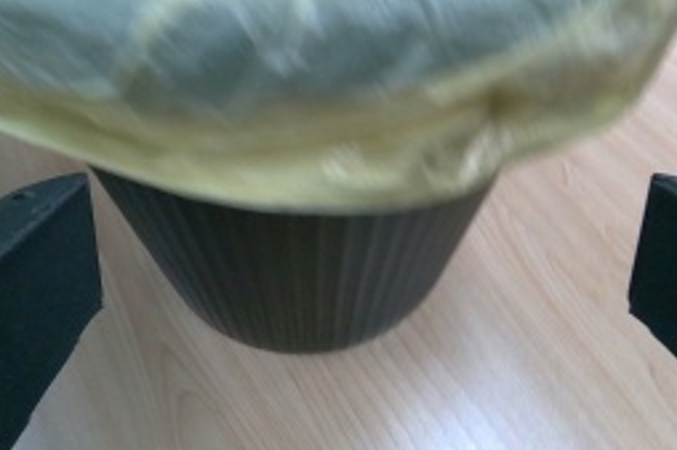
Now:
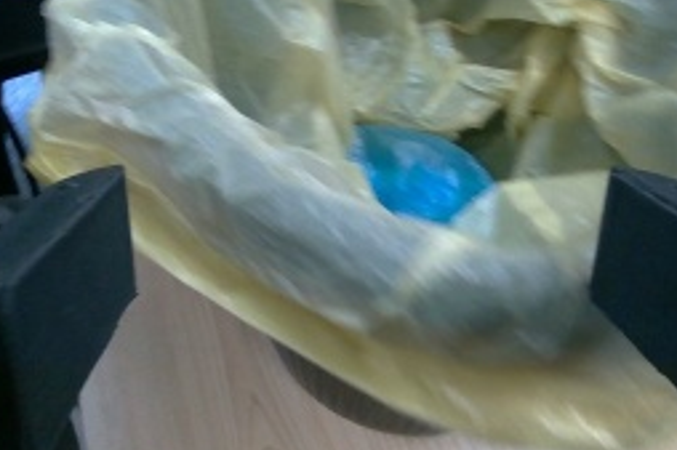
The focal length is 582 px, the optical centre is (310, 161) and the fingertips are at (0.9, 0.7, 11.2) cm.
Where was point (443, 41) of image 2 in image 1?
out of view
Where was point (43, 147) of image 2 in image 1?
out of view
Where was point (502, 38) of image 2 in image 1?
out of view
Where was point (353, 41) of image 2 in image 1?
out of view
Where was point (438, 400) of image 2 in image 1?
[232, 182]
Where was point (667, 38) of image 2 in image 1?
out of view
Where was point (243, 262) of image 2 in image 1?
[3, 67]
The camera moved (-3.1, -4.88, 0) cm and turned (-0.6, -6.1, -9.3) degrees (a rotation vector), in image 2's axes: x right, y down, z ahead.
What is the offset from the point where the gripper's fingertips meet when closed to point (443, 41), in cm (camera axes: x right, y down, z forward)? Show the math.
In image 1: out of view, so can't triangulate
Estimated depth: about 31.0 cm
Right of the camera = (x - centre x) * depth / focal length = (443 - 310) * 31.0 / 582 = 7.1 cm
Down from the camera = (y - centre y) * depth / focal length = (41 - 161) * 31.0 / 582 = -6.4 cm
Offset = (right, down, depth) - fingertips = (7.1, -6.4, 31.0) - (0.9, 0.7, 11.2) = (6.2, -7.1, 19.8) cm
Between the fingers? no
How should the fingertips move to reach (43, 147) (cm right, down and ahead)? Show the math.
In image 1: out of view, so can't triangulate
Estimated depth: about 14.2 cm
Right of the camera = (x - centre x) * depth / focal length = (43 - 310) * 14.2 / 582 = -6.5 cm
Down from the camera = (y - centre y) * depth / focal length = (147 - 161) * 14.2 / 582 = -0.3 cm
Offset = (right, down, depth) - fingertips = (-6.5, -0.3, 14.2) - (0.9, 0.7, 11.2) = (-7.4, -1.0, 3.0) cm
Between the fingers? no
